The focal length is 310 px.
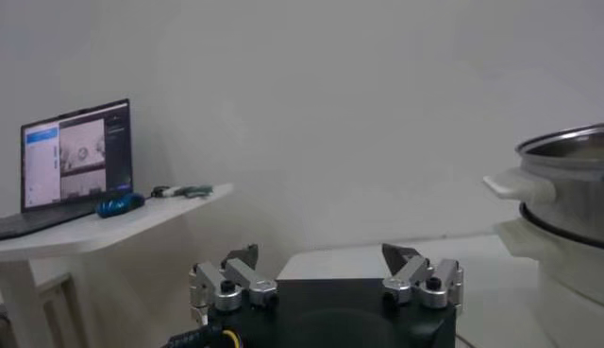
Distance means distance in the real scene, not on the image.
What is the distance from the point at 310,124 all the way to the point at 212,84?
10.37 inches

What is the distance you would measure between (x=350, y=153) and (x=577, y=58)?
45.5cm

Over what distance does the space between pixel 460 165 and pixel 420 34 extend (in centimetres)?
28.1

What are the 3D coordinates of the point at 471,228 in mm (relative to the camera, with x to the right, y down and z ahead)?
(362, 112, 671)

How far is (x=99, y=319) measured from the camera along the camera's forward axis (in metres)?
0.981

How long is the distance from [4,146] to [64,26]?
1.448ft

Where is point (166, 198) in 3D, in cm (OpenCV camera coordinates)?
(-27.6, 4.2, 61.7)

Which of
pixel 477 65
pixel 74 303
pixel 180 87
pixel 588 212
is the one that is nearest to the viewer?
pixel 588 212

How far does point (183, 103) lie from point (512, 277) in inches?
30.93

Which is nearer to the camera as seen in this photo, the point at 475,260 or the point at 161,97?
the point at 475,260

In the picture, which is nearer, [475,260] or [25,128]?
[475,260]

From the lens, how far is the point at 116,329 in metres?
0.970

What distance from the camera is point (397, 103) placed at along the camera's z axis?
2.175ft

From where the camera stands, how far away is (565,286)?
11.49 inches

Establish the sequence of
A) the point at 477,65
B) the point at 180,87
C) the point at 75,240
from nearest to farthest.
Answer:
the point at 75,240 < the point at 477,65 < the point at 180,87

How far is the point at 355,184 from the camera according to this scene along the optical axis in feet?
2.355

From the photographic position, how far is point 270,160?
2.484 ft

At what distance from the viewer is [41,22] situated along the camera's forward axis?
85.0 cm

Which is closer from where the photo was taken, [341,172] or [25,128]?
[341,172]

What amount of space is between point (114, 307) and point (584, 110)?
4.254 feet

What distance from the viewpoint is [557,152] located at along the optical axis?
394mm

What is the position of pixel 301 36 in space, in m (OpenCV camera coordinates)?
(-0.008, -0.312, 0.689)

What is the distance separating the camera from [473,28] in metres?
0.603
